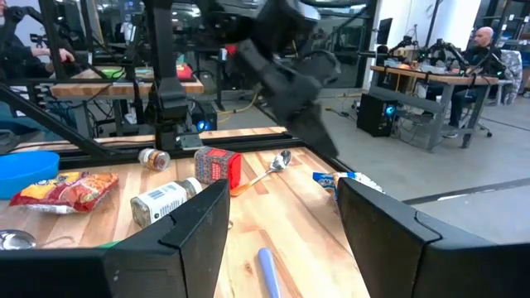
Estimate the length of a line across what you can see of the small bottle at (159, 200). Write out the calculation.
Real size ≈ 11.2 cm
Opposite edges: (133, 215), (197, 180)
Size in the image = √((197 − 133)² + (215 − 180)²) = 73 px
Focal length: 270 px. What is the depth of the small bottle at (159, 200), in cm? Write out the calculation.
Depth = focal length × real size ÷ size in the image = 270 × 11.2 ÷ 73 = 41.4 cm
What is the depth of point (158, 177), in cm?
56.0
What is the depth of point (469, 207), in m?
2.074
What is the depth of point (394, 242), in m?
0.068
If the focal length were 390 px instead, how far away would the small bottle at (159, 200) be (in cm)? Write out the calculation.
Depth = focal length × real size ÷ size in the image = 390 × 11.2 ÷ 73 = 59.8 cm
